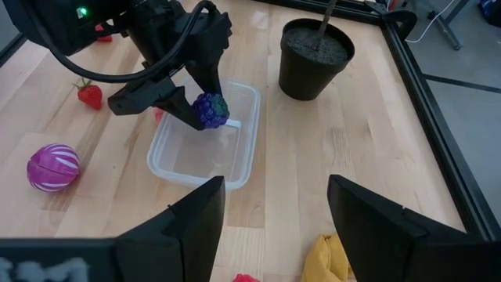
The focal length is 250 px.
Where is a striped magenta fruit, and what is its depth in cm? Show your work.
Position in the image: (52, 168)
Opposite edges: (36, 151), (68, 183)
Apparent span = √((68 − 36)² + (183 − 151)²) = 45 px
Real span ≈ 4.7 cm
Depth = focal length × real span ÷ apparent span = 250 × 4.7 ÷ 45 = 26.1 cm
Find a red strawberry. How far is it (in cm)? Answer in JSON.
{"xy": [89, 91], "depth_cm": 35.7}
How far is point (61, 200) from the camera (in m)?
0.30
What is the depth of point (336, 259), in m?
0.29
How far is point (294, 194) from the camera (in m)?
0.35
